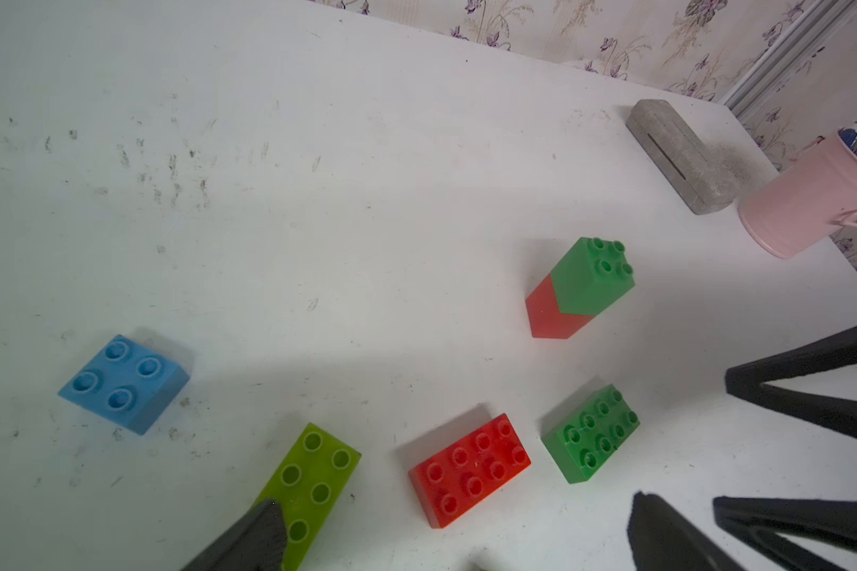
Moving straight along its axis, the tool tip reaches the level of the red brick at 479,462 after 0.082 m.
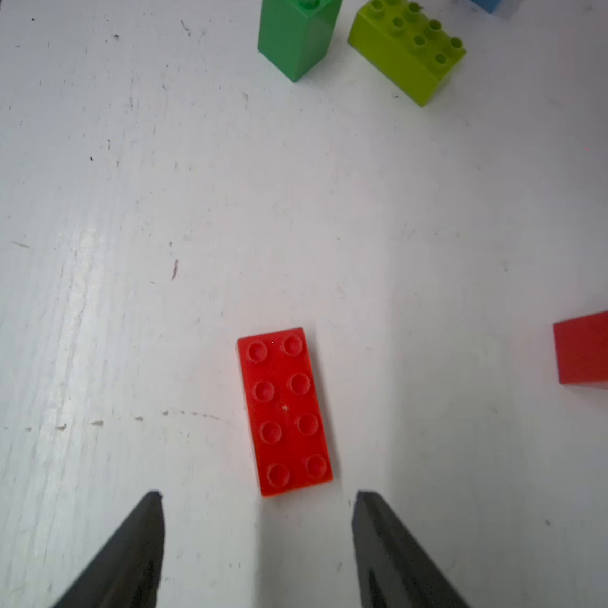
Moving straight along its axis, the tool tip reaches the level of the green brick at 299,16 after 0.170 m.
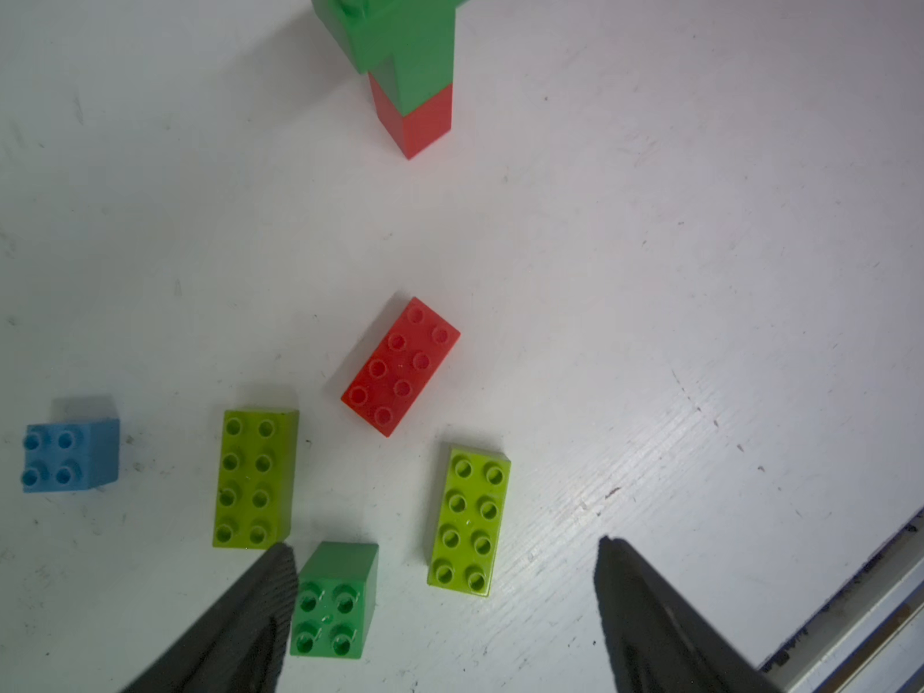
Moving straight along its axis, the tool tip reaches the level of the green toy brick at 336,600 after 0.041 m.
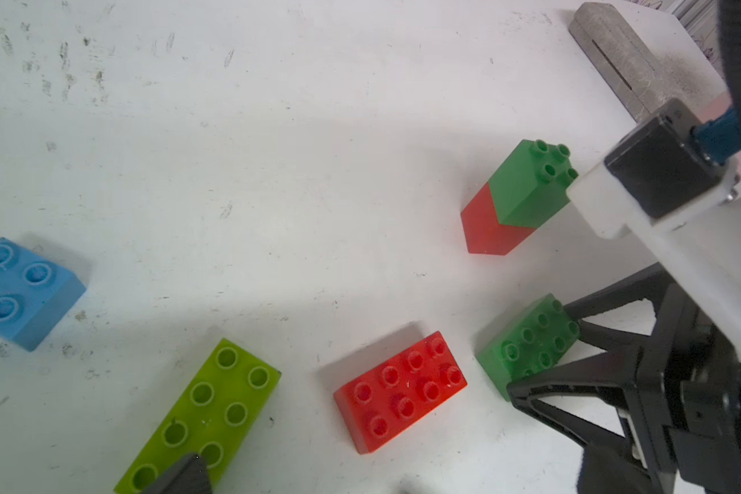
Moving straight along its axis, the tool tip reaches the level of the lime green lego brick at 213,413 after 0.053 m.
